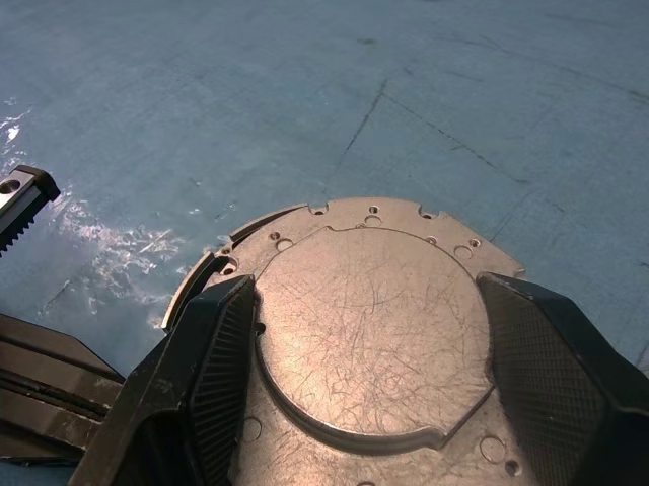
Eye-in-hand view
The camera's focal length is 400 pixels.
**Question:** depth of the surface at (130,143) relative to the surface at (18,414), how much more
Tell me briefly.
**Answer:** Depth difference is 4.4 in.

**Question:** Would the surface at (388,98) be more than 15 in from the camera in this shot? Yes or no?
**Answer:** No.

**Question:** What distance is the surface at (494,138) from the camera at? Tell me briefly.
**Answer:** Maybe 7.5 in.

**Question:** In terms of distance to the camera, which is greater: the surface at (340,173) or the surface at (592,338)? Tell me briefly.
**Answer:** It would be the surface at (340,173).

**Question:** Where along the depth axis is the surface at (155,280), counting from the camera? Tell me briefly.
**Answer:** 6.4 in from the camera.

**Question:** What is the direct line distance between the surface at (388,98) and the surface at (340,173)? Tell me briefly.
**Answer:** That's roughly 2.4 in.

